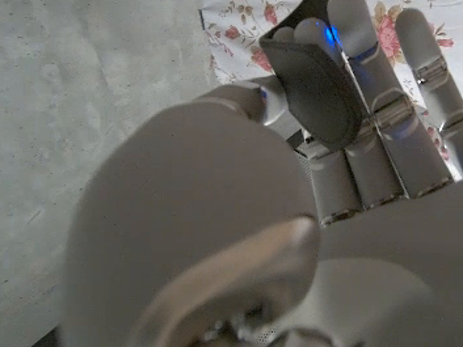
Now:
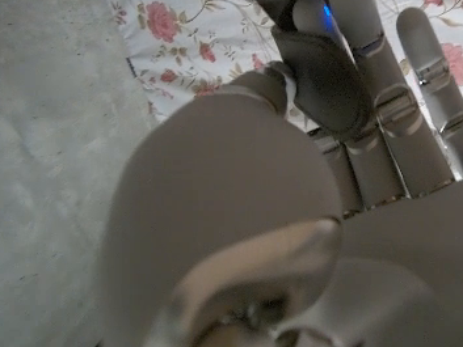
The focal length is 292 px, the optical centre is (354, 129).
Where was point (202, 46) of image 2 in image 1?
[267, 7]
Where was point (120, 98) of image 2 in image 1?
[187, 48]
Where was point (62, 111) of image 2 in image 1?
[137, 49]
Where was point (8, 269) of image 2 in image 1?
[71, 178]
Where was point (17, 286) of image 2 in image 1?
[76, 195]
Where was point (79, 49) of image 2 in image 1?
out of view
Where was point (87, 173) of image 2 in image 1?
[148, 110]
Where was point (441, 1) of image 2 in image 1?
out of view
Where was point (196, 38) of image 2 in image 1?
out of view
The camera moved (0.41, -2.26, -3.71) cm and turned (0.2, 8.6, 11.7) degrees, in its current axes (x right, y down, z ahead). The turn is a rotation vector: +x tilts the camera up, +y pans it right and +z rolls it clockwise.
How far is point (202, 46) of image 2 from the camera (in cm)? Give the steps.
Match in image 1: (267, 7)
Lens distortion: small, but non-square pixels can throw off triangulation
Estimated depth ≈ 61.9 cm
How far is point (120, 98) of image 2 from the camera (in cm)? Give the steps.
Match in image 1: (187, 48)
Lens distortion: small, but non-square pixels can throw off triangulation
Estimated depth ≈ 85.5 cm
